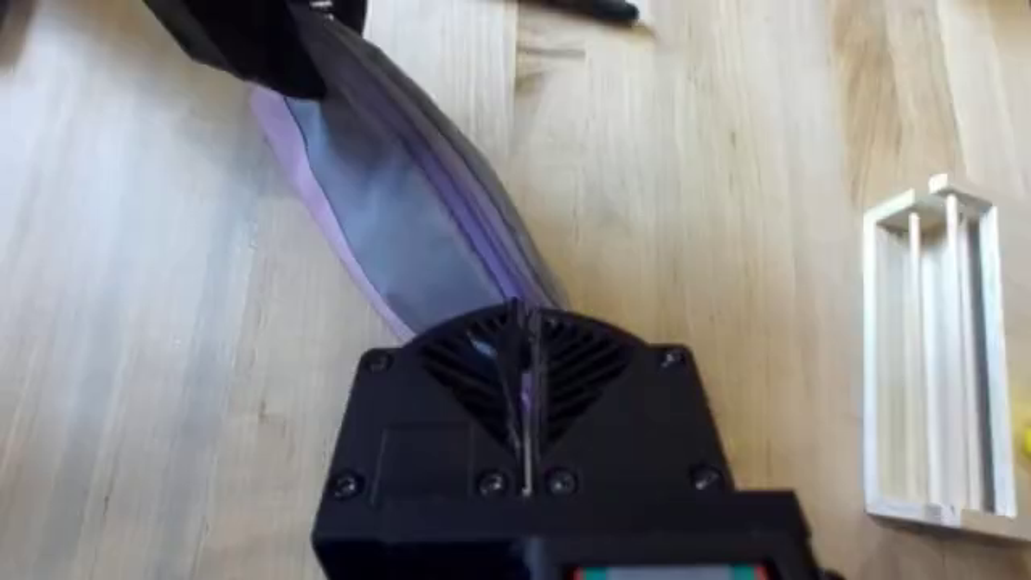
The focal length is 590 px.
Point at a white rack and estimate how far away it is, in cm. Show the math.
Location: (944, 348)
Edge pixels: (917, 192), (945, 526)
Size in the image = √((945 - 917)² + (526 - 192)²) = 335 px
True size ≈ 18.3 cm
Distance from the camera = focal length · true size / size in the image = 590 · 18.3 / 335 = 32.2 cm
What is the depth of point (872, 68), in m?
0.429
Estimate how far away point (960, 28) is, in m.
0.456
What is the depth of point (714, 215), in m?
0.373
